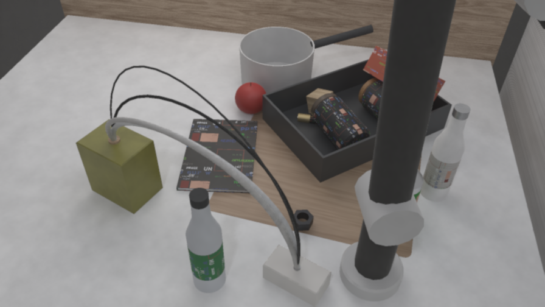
[request] Is the nut at (305,216) less than 800 millimetres away from where the picture was taken?
[reply] No
[request] Tell me: the jar at (338,121) or the bottle at (445,156), which is nearer the camera?
[reply] The bottle
[request] how far away is the book at (224,147) from the camera in this shot
[reply] 1164 millimetres
[request] What's the camera's distance to the spot at pixel (476,128)?
[reply] 1245 millimetres
[request] I'd like the distance from the camera to the spot at pixel (438,186).
[reply] 1028 millimetres
[request] In this picture, how far from the camera is the spot at pixel (52,169)?
[reply] 1116 millimetres
[request] Which sits in front relative to the camera, the spot at pixel (303,212) or the spot at pixel (207,28)?
[reply] The spot at pixel (303,212)
[request] For the log: distance between the book at (224,147) and the nut at (305,216)?
[reply] 274 millimetres
